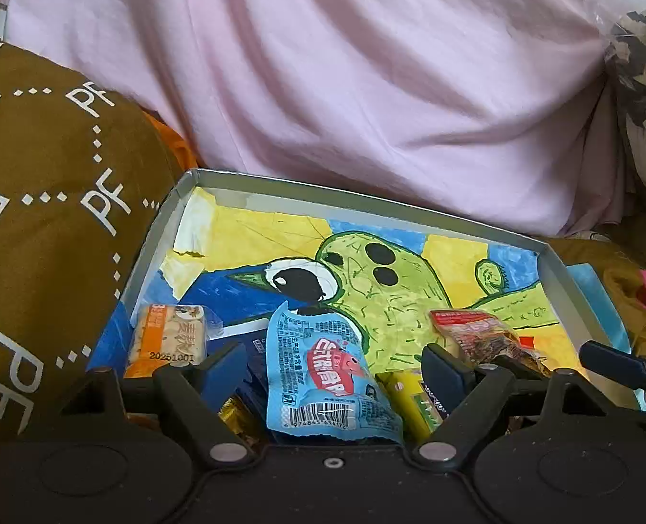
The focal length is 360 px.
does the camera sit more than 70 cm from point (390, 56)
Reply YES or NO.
NO
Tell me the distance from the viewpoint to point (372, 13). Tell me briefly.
Seen from the camera, point (372, 13) lies at a depth of 28.1 cm.
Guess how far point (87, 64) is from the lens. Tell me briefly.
Along the camera's viewing axis, point (87, 64) is 23.1 cm out.
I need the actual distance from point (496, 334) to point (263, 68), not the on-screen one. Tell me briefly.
Measured in 3D, the distance from point (496, 334) to point (263, 68) is 28.0 cm.
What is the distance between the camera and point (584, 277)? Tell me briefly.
Point (584, 277) sits 30.7 cm from the camera.
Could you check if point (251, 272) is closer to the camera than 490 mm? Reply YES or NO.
YES
